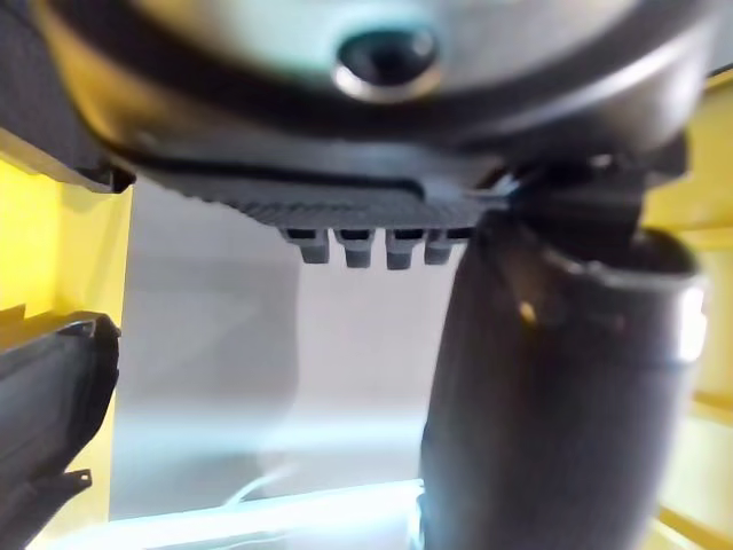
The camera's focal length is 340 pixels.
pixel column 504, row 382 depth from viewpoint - 53 millimeters.
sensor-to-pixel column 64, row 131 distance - 248 millimeters.
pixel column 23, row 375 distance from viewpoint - 224 millimeters.
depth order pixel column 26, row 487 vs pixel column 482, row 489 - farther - Pixel column 26, row 487.
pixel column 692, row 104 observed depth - 44 millimeters.
